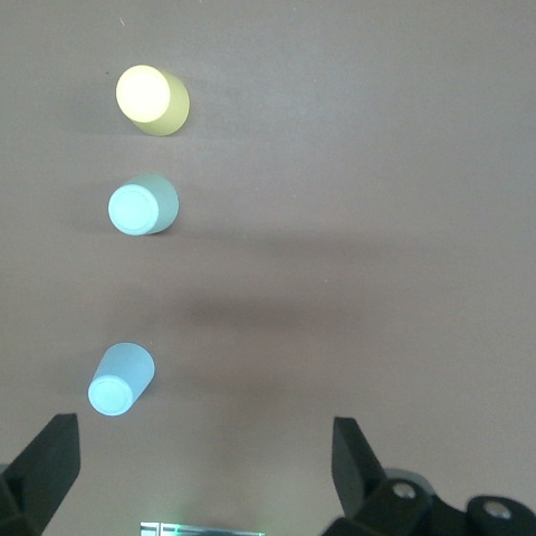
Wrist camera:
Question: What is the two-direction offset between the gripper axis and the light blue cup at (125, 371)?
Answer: 12.7 centimetres to the left, then 11.1 centimetres down

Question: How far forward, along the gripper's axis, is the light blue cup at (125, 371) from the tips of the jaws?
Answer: 36.8 centimetres

